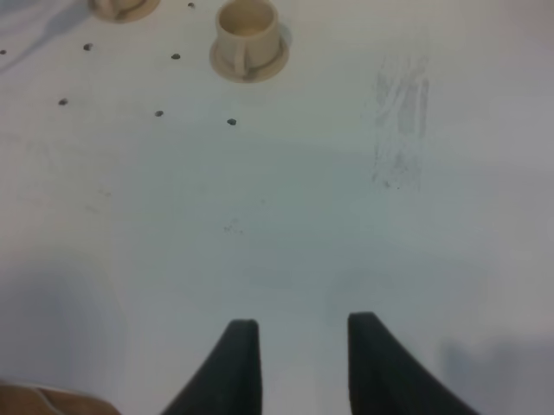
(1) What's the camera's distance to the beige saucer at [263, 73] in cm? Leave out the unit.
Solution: 46.2
